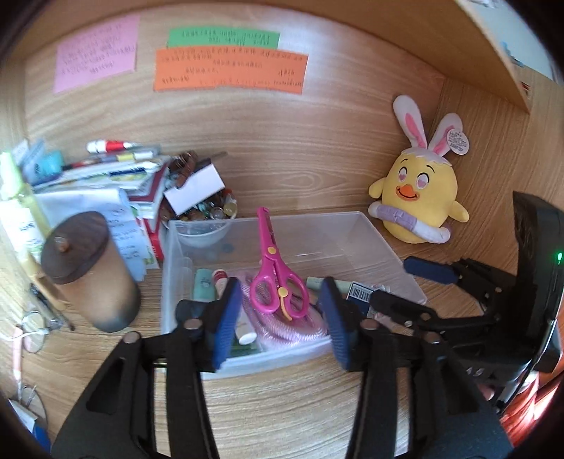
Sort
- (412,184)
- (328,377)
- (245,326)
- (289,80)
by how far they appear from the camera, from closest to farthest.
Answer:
1. (245,326)
2. (328,377)
3. (289,80)
4. (412,184)

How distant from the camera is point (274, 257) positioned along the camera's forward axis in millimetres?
215

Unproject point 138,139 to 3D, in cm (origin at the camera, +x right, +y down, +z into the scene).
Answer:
(-20.5, -12.7, 24.3)

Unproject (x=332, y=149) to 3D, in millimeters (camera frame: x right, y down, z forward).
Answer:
(88, -137, 355)

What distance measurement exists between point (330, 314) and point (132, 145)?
0.989 feet

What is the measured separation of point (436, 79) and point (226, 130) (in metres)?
0.442

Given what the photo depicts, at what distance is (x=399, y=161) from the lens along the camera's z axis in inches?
14.03

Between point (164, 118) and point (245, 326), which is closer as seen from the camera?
point (245, 326)

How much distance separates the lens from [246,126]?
28.8cm

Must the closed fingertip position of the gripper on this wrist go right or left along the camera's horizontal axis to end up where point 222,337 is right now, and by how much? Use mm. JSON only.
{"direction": "left", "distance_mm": 24}

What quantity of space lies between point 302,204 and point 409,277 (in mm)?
246

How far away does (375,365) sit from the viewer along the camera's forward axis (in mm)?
56

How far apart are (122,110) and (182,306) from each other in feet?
0.888

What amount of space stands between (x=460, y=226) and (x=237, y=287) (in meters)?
0.449

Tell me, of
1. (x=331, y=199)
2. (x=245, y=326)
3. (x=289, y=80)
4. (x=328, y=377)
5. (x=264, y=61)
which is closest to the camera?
(x=245, y=326)

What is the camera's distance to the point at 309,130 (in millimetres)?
320

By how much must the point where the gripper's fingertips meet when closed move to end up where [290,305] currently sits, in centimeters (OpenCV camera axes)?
(0.9, 3.8, 6.4)

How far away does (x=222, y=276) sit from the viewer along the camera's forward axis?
206 millimetres

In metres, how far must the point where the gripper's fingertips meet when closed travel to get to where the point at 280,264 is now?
0.083

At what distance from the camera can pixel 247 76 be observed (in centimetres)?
23.9

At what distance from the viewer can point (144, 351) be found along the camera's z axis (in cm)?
6.3

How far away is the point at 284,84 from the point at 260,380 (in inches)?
14.48

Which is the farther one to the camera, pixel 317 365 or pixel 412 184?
pixel 412 184

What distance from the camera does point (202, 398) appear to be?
0.045 m

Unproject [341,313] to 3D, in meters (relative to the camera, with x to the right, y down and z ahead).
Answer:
(0.026, 0.037, 0.087)

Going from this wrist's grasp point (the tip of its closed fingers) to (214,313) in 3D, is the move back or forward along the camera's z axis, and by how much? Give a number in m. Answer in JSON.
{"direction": "back", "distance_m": 0.046}
